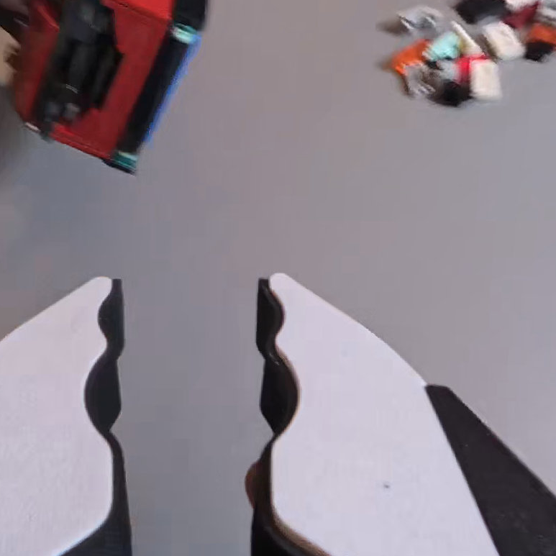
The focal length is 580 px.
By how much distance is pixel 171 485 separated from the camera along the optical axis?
195 millimetres

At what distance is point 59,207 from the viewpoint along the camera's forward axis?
0.835 feet

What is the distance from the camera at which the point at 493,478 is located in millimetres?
81

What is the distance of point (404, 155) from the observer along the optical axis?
0.838 feet

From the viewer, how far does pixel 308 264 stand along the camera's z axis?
0.233m

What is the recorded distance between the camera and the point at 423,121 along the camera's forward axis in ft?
0.861
